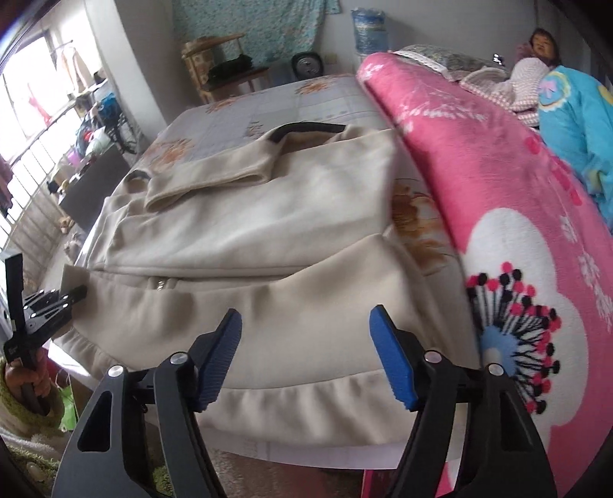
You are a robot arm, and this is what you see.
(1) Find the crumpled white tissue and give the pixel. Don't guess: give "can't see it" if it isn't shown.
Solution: can't see it
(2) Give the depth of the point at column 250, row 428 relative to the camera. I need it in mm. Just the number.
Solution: 130
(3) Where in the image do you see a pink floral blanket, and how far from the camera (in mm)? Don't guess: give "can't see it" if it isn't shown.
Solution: column 498, row 215, 161 mm
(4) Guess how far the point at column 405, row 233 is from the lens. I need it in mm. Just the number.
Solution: 187
